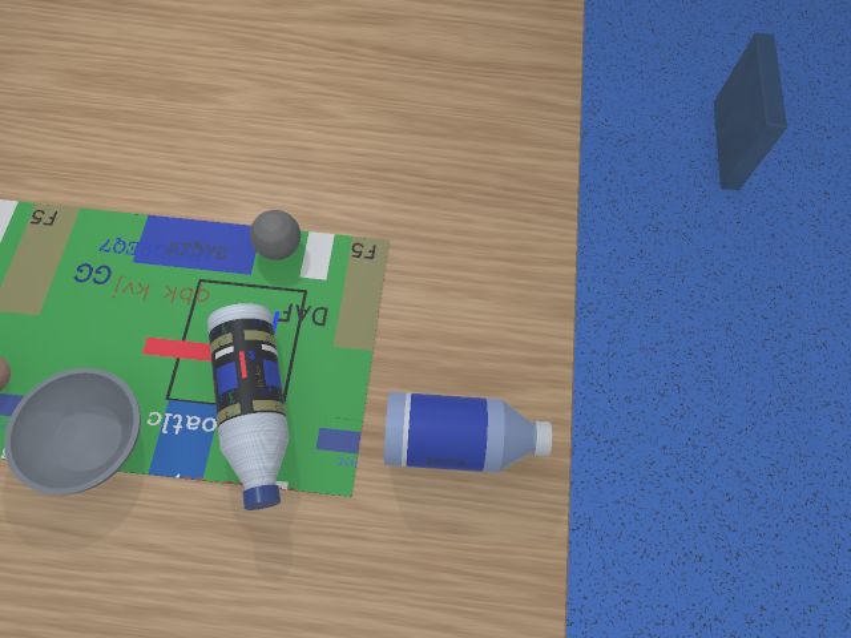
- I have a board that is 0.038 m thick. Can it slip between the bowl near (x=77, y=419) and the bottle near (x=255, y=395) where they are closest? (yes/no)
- yes
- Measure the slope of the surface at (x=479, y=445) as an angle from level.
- 33°
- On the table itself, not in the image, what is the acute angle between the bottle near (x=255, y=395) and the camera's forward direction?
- 17°
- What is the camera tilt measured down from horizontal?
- 65°
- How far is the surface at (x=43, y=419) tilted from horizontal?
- 47°
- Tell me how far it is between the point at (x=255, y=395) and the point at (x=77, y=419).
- 0.180 m
